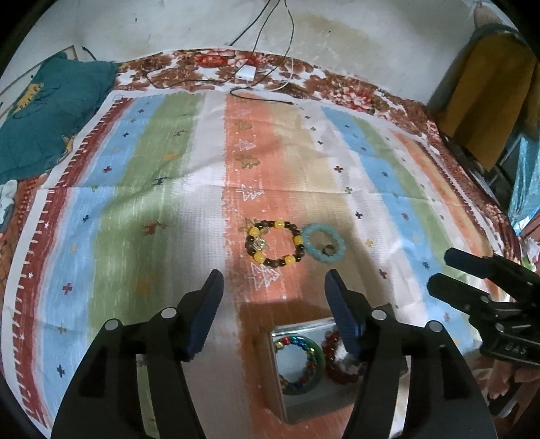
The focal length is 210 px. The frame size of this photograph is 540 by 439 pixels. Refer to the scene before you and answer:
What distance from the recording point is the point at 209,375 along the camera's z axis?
0.164 m

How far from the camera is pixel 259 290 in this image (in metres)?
0.236

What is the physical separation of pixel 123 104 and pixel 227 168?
17.89 inches

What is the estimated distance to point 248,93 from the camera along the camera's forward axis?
1.782ft

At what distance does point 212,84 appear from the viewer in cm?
55.7

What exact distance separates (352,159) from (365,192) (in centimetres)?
10.2

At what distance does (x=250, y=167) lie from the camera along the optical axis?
0.352 meters

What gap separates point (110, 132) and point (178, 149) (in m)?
0.216

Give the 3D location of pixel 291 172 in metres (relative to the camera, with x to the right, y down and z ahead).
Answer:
(0.033, -0.093, 0.374)

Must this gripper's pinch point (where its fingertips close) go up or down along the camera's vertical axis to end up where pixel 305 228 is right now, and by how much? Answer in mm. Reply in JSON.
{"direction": "up", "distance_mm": 27}

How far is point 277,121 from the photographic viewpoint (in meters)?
0.480

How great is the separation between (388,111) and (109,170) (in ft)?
3.590

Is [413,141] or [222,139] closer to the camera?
[222,139]

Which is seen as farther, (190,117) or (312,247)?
(190,117)

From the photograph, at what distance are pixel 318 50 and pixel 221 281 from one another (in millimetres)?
1059

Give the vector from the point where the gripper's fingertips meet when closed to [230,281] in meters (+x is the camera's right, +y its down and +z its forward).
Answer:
(-0.051, 0.034, 0.103)

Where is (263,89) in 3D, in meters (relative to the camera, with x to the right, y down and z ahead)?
(-0.036, -0.454, 0.601)

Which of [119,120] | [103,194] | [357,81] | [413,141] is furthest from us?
[357,81]

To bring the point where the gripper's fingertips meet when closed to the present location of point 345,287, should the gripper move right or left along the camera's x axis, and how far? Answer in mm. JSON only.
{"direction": "right", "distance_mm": 36}

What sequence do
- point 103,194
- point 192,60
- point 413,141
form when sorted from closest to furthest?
1. point 103,194
2. point 192,60
3. point 413,141

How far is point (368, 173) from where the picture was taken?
0.432m

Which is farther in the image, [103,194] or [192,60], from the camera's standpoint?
[192,60]

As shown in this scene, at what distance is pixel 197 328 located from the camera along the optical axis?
0.077 m

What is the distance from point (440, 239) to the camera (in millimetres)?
385

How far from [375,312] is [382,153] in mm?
596

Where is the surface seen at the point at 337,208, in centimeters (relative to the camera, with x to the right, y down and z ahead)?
(11.1, -2.5, 34.9)

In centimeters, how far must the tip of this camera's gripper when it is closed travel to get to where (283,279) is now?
12.8
